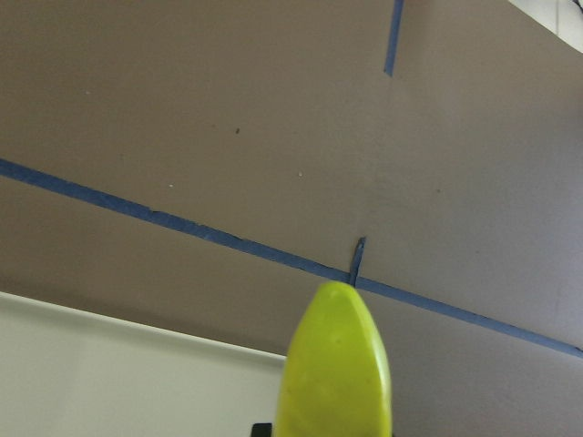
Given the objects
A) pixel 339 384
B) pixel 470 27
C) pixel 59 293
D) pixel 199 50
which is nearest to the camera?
pixel 339 384

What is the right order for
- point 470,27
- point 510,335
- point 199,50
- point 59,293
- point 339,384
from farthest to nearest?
1. point 470,27
2. point 510,335
3. point 199,50
4. point 59,293
5. point 339,384

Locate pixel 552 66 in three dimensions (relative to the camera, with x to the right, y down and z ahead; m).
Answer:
(0.328, -0.194, 0.531)

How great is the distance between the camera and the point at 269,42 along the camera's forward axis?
0.36 metres

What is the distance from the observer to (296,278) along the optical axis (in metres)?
0.33

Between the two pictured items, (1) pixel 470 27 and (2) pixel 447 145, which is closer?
(2) pixel 447 145

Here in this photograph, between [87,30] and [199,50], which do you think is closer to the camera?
[87,30]

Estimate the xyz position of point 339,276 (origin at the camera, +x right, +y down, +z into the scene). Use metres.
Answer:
(0.039, 0.045, 0.345)

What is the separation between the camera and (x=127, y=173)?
29.0 cm

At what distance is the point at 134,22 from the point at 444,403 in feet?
1.30

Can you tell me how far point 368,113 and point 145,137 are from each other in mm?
200

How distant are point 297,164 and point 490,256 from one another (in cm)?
22.3

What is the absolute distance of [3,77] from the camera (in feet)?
0.88

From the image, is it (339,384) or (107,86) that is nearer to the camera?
(339,384)

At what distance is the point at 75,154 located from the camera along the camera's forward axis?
278mm

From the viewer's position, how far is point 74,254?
0.27m

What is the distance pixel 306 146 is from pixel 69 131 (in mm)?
176

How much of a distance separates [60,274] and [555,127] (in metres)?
0.54

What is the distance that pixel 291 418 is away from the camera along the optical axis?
0.13 m

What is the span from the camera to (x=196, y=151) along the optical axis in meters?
0.31

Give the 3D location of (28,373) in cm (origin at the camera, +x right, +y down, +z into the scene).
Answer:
(-15.2, 8.8, 24.3)

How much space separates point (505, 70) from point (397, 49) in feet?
0.51

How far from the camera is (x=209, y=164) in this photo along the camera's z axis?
0.32 m
